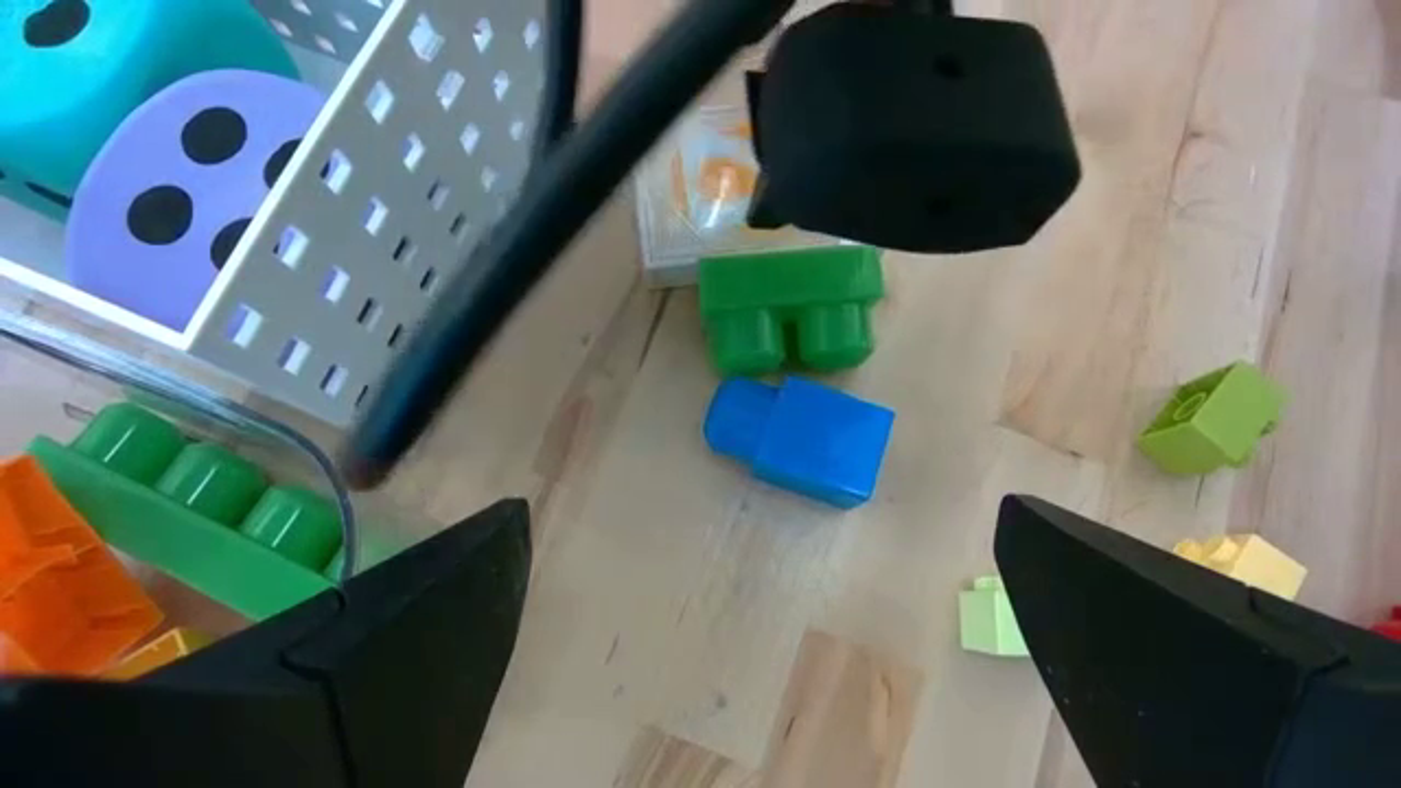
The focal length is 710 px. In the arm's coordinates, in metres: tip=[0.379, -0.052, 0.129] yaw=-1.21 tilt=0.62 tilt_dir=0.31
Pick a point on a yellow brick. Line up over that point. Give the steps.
Yellow brick: pixel (1248, 559)
Spot straight below the gripper: (722, 564)
Offset right in the image ~ 0.165 m
Offset up in the image ~ -0.001 m
Image right, in the arm's axes = (cos(yaw), sin(yaw)) = (cos(-1.21), sin(-1.21)) = (0.353, -0.936)
Image up, in the arm's axes = (-sin(yaw), cos(yaw)) = (0.936, 0.353)
Move = offset right * image right + offset up * image up = 0.165 * (0.353, -0.936) + (-0.001) * (0.936, 0.353) = (0.057, -0.155) m
Target = tip + move = (0.379, -0.052) + (0.057, -0.155) = (0.436, -0.207) m
Length of the move = sqrt(0.057**2 + (-0.155)**2) = 0.165 m
Already lined up (within 0.02 m)? 0.165 >= 0.02, so no
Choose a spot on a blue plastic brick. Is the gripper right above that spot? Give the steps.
Blue plastic brick: pixel (795, 427)
Spot straight below the gripper: (722, 564)
Offset right in the image ~ 0.022 m
Offset up in the image ~ 0.042 m
Image right, in the arm's axes = (cos(yaw), sin(yaw)) = (cos(-1.21), sin(-1.21)) = (0.353, -0.936)
Image up, in the arm's axes = (-sin(yaw), cos(yaw)) = (0.936, 0.353)
Move = offset right * image right + offset up * image up = 0.022 * (0.353, -0.936) + 0.042 * (0.936, 0.353) = (0.047, -0.006) m
Target = tip + move = (0.379, -0.052) + (0.047, -0.006) = (0.426, -0.058) m
Length of the move = sqrt(0.047**2 + (-0.006)**2) = 0.047 m
Lined up (within 0.02 m)? 0.047 >= 0.02, so no
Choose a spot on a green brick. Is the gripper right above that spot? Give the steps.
Green brick: pixel (784, 298)
Spot straight below the gripper: (722, 564)
Offset right in the image ~ 0.021 m
Offset up in the image ~ 0.089 m
Image right, in the arm's axes = (cos(yaw), sin(yaw)) = (cos(-1.21), sin(-1.21)) = (0.353, -0.936)
Image up, in the arm's axes = (-sin(yaw), cos(yaw)) = (0.936, 0.353)
Move = offset right * image right + offset up * image up = 0.021 * (0.353, -0.936) + 0.089 * (0.936, 0.353) = (0.091, 0.012) m
Target = tip + move = (0.379, -0.052) + (0.091, 0.012) = (0.470, -0.040) m
Length of the move = sqrt(0.091**2 + 0.012**2) = 0.092 m
Lined up (within 0.02 m)? 0.092 >= 0.02, so no
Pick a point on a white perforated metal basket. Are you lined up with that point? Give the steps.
White perforated metal basket: pixel (445, 110)
Spot straight below the gripper: (722, 564)
Offset right in the image ~ -0.078 m
Offset up in the image ~ 0.115 m
Image right, in the arm's axes = (cos(yaw), sin(yaw)) = (cos(-1.21), sin(-1.21)) = (0.353, -0.936)
Image up, in the arm's axes = (-sin(yaw), cos(yaw)) = (0.936, 0.353)
Move = offset right * image right + offset up * image up = -0.078 * (0.353, -0.936) + 0.115 * (0.936, 0.353) = (0.080, 0.114) m
Target = tip + move = (0.379, -0.052) + (0.080, 0.114) = (0.459, 0.062) m
Length of the move = sqrt(0.080**2 + 0.114**2) = 0.139 m
Lined up (within 0.02 m)? 0.139 >= 0.02, so no
